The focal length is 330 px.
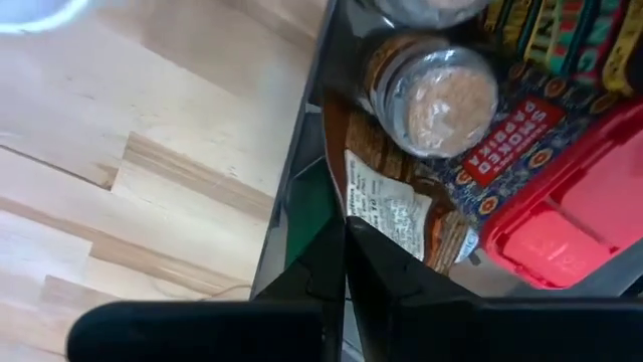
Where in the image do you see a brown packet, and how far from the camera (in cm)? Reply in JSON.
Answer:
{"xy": [394, 213], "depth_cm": 12.3}

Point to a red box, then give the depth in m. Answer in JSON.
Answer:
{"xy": [563, 217], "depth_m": 0.095}

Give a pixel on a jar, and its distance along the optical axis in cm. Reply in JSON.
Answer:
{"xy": [432, 96], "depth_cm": 10.0}

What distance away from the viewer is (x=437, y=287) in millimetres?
61

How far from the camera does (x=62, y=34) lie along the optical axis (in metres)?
0.145

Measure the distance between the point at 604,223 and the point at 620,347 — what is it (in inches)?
3.13

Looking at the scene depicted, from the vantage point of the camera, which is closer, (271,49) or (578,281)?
(578,281)

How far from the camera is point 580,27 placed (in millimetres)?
92

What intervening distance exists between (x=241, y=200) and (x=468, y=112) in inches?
5.36

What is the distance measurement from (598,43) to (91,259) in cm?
27.4

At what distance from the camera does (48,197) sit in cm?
18.8

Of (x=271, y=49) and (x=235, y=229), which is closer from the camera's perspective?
(x=271, y=49)

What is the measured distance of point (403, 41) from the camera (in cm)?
11.6

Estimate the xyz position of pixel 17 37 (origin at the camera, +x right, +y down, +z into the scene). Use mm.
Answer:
(-135, -63, 145)

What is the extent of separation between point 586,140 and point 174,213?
0.648ft

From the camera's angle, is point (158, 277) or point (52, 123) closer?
point (52, 123)

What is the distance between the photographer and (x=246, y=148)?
178 mm

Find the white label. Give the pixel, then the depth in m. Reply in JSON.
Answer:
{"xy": [354, 205], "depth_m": 0.117}

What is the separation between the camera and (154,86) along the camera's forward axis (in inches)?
6.25

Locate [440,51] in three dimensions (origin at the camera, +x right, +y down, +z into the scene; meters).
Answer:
(0.037, -0.039, 0.099)

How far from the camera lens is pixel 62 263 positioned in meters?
0.214
